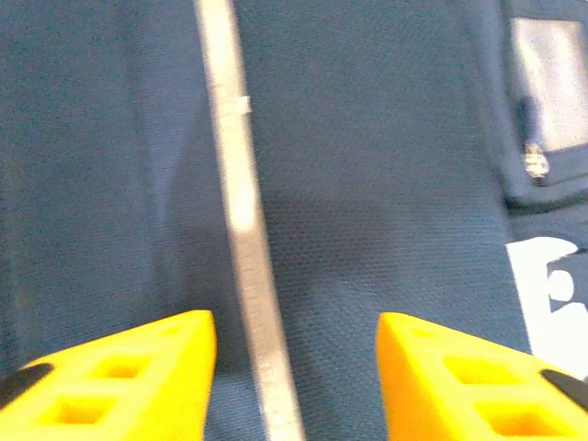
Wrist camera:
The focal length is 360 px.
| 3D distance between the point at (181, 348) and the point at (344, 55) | 10.9 centimeters |
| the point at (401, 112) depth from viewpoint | 13.5 centimeters |
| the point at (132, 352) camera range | 7.1 centimeters |
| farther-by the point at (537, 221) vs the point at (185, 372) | 9.3 centimeters |
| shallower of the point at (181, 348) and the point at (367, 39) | The point at (181, 348) |
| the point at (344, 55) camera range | 12.8 centimeters |
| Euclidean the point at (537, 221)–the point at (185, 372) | 16.7 centimeters |
